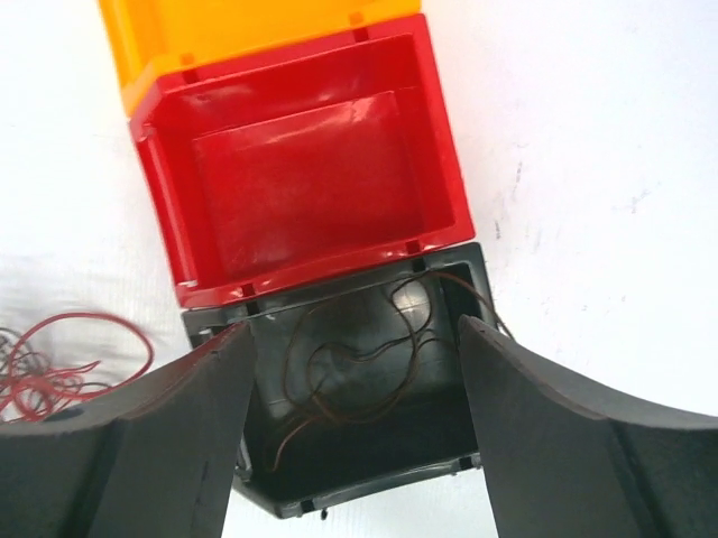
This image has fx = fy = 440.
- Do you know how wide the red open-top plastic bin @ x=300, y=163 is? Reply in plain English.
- The true width of the red open-top plastic bin @ x=300, y=163 is 0.120 m.
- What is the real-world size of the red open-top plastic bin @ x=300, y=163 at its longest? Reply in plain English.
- Tip to tip, the red open-top plastic bin @ x=300, y=163 measures about 0.172 m.
